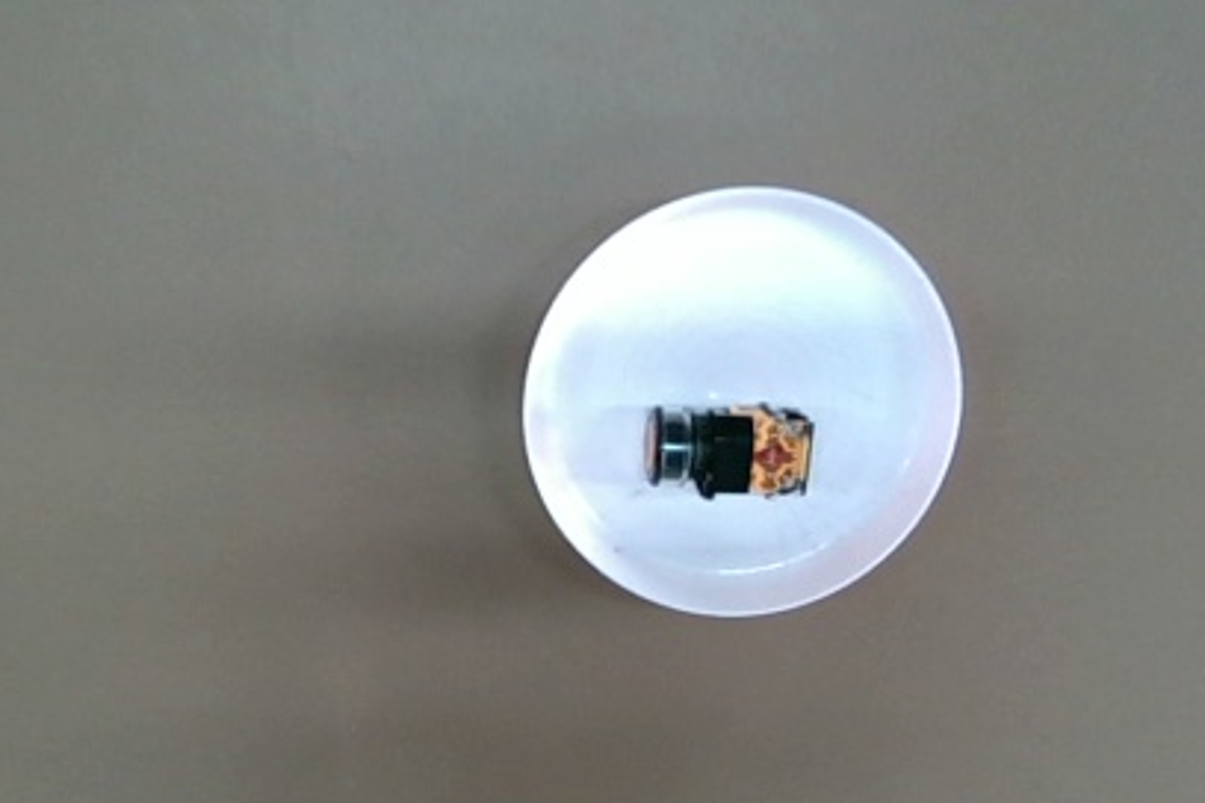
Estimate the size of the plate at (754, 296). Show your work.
True size ≈ 18.5 cm
Opposite edges: (587, 557), (898, 246)
Size in pixels = sqrt((898 - 587)^2 + (557 - 246)^2) = 440 px
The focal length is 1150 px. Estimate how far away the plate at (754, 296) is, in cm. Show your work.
Distance = focal length * true size / size in pixels = 1150 * 18.5 / 440 = 48.4 cm
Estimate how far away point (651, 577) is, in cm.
51.6
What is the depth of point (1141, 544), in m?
0.523
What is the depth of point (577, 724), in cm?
54.9
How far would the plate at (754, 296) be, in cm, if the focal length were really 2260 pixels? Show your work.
Distance = focal length * true size / size in pixels = 2260 * 18.5 / 440 = 95.0 cm
